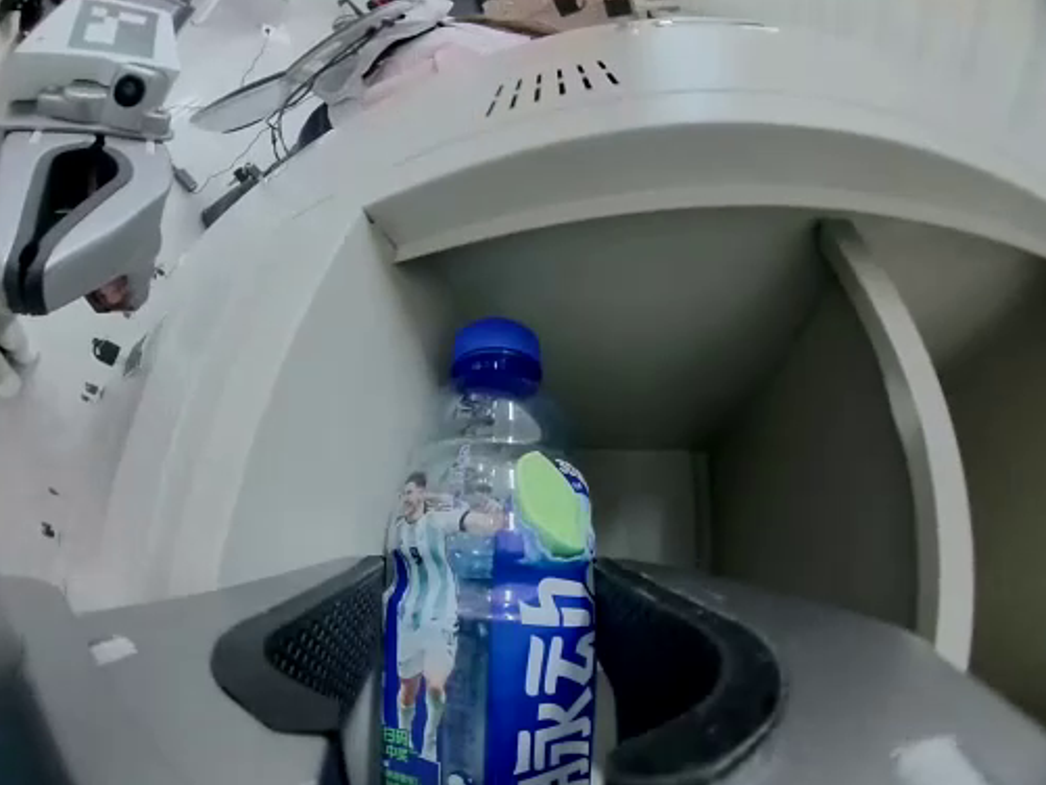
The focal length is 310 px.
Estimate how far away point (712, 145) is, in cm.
6.6
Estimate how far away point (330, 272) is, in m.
0.095
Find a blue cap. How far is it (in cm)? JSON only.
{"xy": [495, 353], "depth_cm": 12.5}
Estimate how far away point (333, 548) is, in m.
0.090
